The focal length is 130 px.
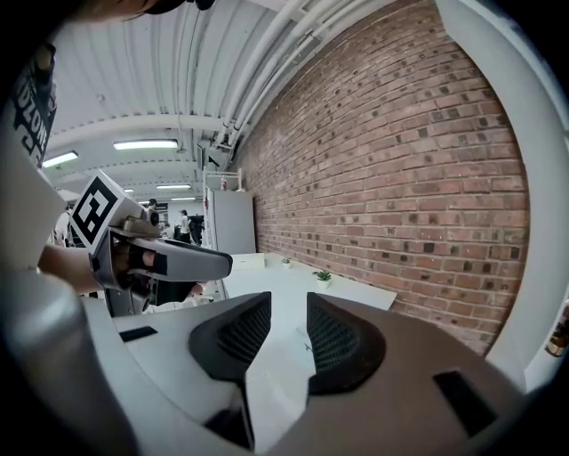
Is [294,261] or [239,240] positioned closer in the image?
[294,261]

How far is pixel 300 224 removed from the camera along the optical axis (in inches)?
42.43

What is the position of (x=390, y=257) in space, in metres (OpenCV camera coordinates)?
(0.486, 0.138, 0.531)

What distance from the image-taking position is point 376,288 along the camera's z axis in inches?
22.99

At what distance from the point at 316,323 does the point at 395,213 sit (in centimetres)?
63.6

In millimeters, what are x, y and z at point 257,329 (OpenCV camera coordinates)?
(-23, 76, 85)

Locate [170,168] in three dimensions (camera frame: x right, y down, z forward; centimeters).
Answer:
(-369.3, -188.4, 318.8)

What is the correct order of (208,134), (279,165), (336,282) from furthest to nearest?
(208,134)
(279,165)
(336,282)

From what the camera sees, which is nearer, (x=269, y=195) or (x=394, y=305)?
(x=394, y=305)

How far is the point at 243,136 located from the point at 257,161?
3.653 ft

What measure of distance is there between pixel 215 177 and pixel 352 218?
2146mm

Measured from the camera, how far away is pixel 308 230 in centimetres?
100.5

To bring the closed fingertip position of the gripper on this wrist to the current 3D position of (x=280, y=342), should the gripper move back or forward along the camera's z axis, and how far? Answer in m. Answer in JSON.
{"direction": "forward", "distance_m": 0.231}

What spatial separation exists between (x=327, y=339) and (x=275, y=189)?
1.391 m

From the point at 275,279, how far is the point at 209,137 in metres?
3.173

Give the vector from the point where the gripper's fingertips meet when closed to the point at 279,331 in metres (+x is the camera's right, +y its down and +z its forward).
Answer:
(-0.020, 0.294, 0.278)

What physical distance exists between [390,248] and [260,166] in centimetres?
166.9

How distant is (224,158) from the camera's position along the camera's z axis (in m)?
2.730

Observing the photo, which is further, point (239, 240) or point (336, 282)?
point (239, 240)

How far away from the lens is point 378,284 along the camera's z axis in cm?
58.1

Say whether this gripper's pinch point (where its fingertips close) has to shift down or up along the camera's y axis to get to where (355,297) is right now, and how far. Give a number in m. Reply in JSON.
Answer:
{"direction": "down", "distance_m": 0.266}

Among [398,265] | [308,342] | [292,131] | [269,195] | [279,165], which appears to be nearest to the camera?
[308,342]

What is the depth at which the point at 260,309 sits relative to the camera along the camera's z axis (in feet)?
0.304

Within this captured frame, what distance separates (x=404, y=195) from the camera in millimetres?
461

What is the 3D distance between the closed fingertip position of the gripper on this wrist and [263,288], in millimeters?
673

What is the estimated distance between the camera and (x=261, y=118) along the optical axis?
153.3 centimetres

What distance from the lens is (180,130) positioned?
158.5 centimetres
